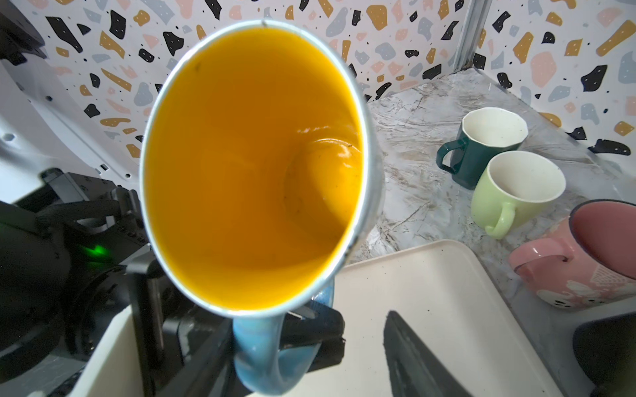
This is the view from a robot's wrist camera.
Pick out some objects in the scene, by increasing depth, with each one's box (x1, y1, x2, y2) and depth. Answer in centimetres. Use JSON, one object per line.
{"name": "beige tray", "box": [286, 240, 562, 397], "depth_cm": 33.2}
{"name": "light green mug", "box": [471, 151, 566, 240], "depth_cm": 34.1}
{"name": "dark green mug", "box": [436, 107, 528, 190], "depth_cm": 37.7}

